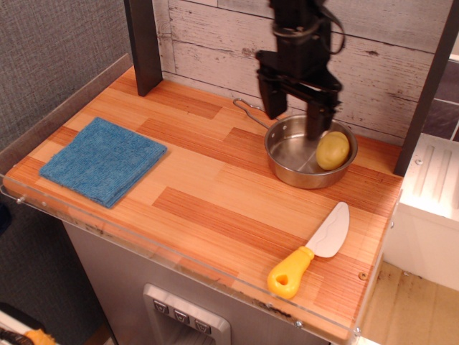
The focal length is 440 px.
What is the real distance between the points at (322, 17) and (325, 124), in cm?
10.2
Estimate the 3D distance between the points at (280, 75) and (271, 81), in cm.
1.1
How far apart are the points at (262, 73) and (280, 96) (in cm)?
3.5
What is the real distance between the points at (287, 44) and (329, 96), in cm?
6.1
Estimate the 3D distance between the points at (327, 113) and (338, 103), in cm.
1.7
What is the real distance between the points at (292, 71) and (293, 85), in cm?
2.6
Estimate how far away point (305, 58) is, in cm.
38.7
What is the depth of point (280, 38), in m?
0.384
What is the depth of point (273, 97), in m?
0.450
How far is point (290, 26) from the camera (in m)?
0.368
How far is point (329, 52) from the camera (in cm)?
40.8
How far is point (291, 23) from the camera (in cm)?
36.6
